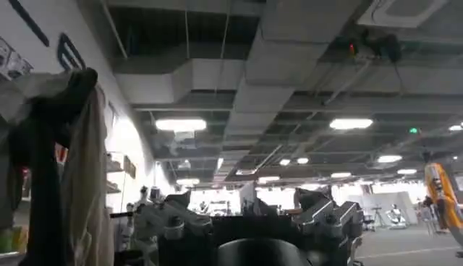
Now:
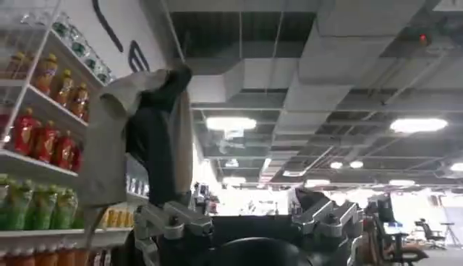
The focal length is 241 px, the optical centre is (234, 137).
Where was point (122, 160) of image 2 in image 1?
[5, 177]
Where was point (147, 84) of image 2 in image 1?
[41, 89]
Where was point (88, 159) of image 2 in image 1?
out of view
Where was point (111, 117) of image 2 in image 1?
out of view
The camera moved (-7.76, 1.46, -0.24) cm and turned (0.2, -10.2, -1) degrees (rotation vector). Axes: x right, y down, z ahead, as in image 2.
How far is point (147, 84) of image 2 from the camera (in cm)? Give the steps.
Same point in image 1: (41, 89)
Lens distortion: small
Without the rotation = (41, 89) rotated by (-0.2, 10.2, 1) degrees = (104, 93)
Disparity in x = 104 - 147 = -43 px
Pixels from centre = 104 - 234 = -130 px
Depth = (focal length * move right - pixels from centre * move ahead) / disparity = (241 * (-7.76) - (-130) * (-0.24)) / (-43) = (-1870.16 - 31.2) / (-43) = -1901.36 / (-43) = 44.2 cm
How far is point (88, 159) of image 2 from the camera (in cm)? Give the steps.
Same point in image 1: out of view, so can't triangulate
Estimated depth: about 36.2 cm
